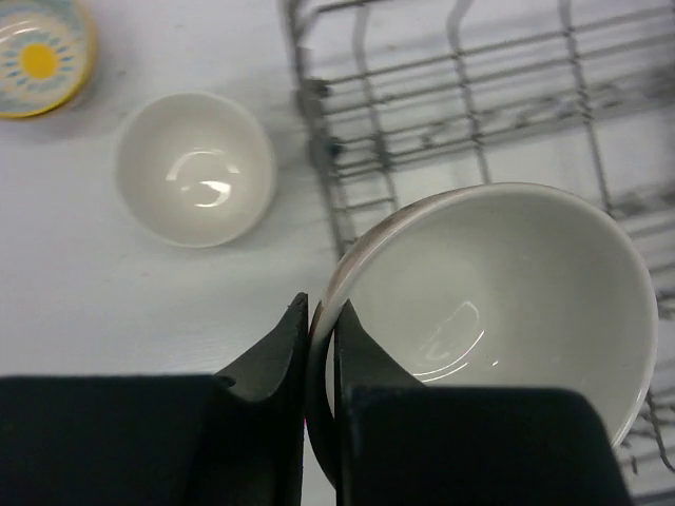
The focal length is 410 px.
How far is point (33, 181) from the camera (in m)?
0.379
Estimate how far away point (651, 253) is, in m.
0.415
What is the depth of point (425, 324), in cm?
18.4
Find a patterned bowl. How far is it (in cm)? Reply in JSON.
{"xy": [47, 36], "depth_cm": 34.9}
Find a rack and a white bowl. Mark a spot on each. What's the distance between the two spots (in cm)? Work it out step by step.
Rack: pixel (411, 111), depth ≈ 39.7 cm
White bowl: pixel (195, 176), depth ≈ 34.5 cm
Offset in the image plane ≈ 20.4 cm
Depth offset = 39.7 - 34.5 = 5.2 cm
Distance = sqrt(offset in the image plane^2 + depth offset^2) = sqrt(20.4^2 + 5.2^2) = 21.1 cm
